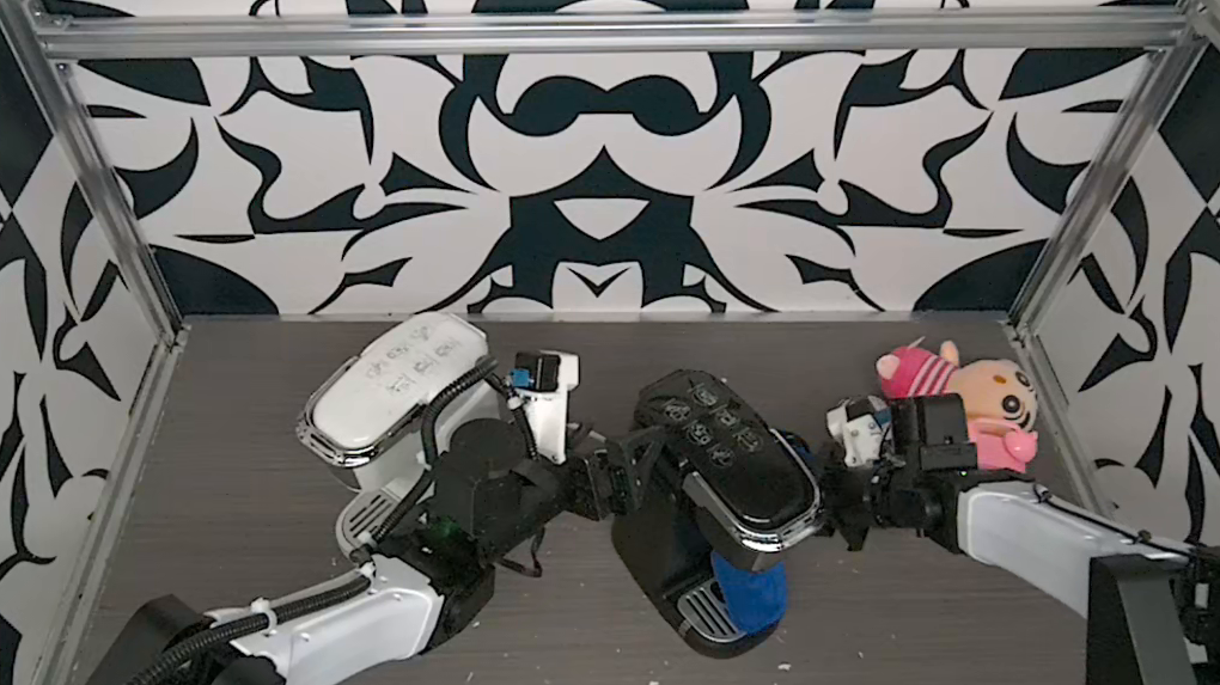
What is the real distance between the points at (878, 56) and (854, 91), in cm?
4.2
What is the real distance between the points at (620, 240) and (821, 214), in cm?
25.6
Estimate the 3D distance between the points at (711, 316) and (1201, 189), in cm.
56.8
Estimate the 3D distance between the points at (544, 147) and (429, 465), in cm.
54.8
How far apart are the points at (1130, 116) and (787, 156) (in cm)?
37.3
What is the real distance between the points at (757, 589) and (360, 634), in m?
0.512
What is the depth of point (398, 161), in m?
1.080
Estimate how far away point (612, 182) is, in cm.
110.1
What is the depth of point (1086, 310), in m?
1.128
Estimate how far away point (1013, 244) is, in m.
1.184
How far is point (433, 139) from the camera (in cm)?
105.4
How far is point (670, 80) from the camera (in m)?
1.002
